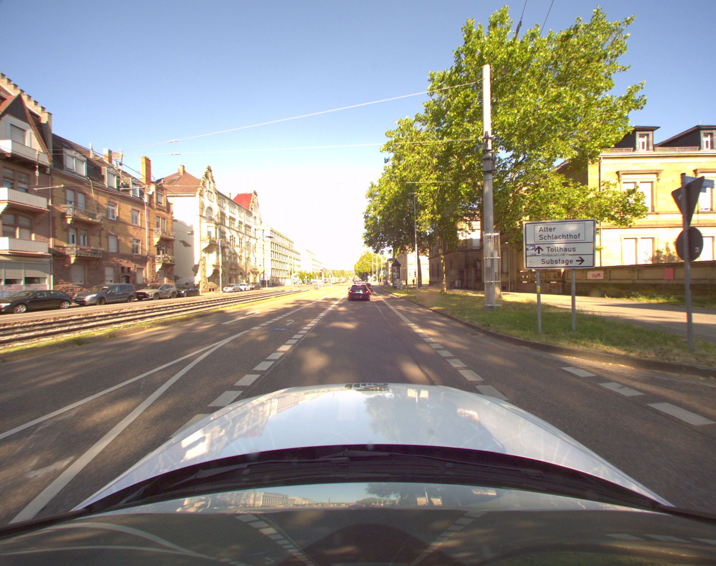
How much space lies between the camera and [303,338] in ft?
26.0

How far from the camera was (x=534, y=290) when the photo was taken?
70.4ft

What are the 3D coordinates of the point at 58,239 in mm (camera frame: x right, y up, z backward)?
(-26604, 3626, -23382)

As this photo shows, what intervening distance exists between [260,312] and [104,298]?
61.6 feet

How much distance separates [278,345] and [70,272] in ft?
99.5

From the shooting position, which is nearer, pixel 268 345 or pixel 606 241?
pixel 268 345

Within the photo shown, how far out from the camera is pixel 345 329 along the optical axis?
29.5 ft

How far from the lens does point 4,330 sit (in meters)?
10.4

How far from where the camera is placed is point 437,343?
6701 mm

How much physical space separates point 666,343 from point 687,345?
0.81m

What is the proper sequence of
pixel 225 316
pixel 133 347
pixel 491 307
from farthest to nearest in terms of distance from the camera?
pixel 225 316
pixel 491 307
pixel 133 347

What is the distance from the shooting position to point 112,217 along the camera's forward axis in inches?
1152

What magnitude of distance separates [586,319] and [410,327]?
5.25m

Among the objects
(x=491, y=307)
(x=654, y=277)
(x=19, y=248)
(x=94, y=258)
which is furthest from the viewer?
(x=94, y=258)

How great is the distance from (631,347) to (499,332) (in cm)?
273

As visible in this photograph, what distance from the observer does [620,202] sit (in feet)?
41.6

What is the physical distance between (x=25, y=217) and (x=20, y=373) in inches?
1079

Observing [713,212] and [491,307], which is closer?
[491,307]

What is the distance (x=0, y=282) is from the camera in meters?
22.7

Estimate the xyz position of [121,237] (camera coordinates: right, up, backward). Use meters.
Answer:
(-26.81, 4.79, -29.77)

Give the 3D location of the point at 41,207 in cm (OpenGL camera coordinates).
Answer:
(-2602, 586, -2171)

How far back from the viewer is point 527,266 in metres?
6.92

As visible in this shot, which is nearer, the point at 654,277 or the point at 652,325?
the point at 652,325
